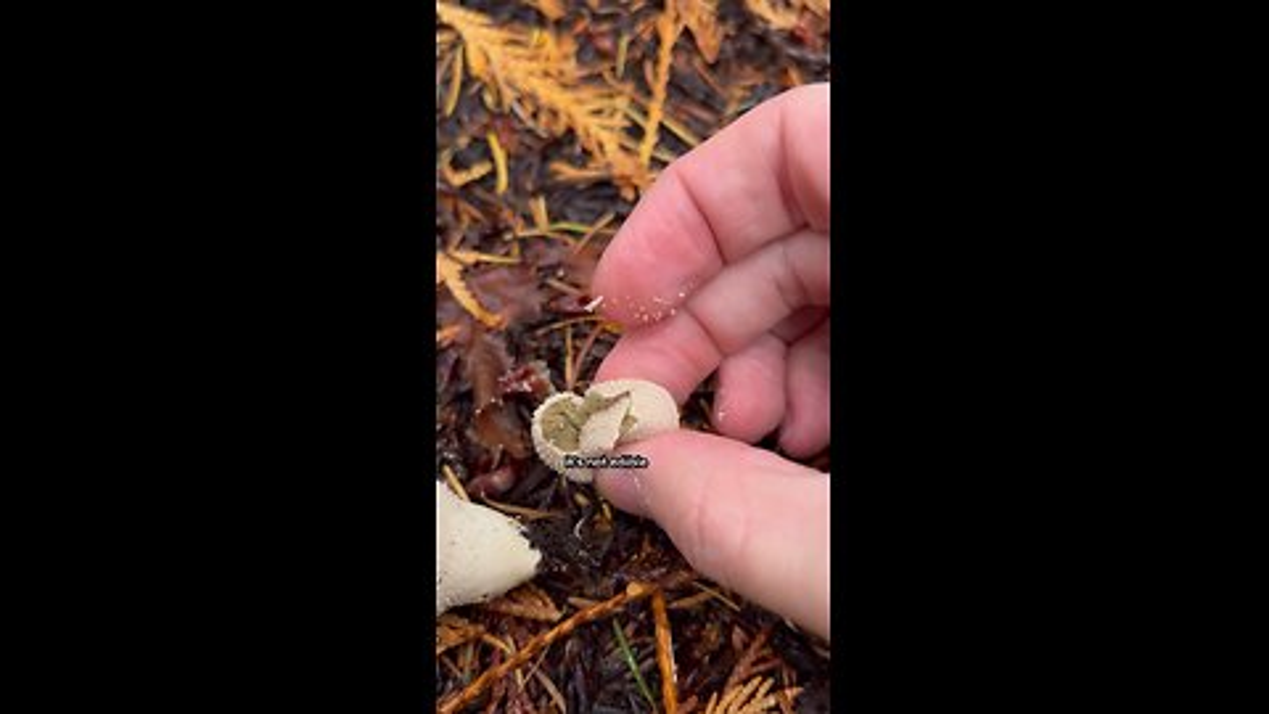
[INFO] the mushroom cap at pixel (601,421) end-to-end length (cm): 2.4
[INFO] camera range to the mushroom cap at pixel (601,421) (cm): 28.9
